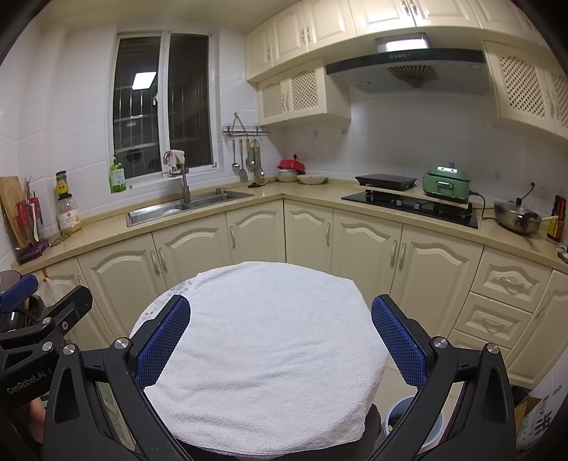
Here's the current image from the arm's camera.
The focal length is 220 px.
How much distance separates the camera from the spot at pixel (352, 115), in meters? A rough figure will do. 1.43 m.
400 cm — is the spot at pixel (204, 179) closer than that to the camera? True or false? true
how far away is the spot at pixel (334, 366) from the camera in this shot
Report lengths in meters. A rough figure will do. The camera is 0.32 m from the spot at pixel (334, 366).
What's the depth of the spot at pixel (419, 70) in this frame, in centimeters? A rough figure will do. 71 cm or so.
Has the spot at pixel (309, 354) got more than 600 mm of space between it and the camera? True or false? false
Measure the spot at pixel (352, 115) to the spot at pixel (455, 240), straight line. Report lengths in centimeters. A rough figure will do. Approximately 119 cm.
